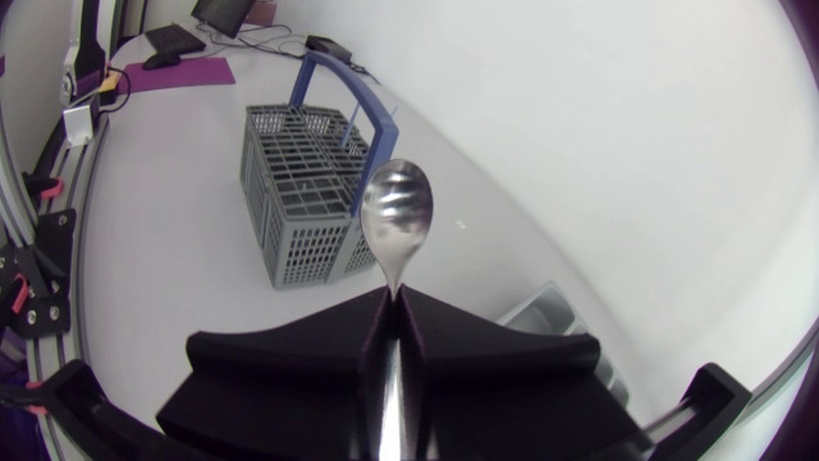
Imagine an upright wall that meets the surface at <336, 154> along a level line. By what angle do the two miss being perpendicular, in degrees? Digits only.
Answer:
5
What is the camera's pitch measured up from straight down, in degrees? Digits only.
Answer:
52
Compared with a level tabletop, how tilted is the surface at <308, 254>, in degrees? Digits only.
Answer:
88
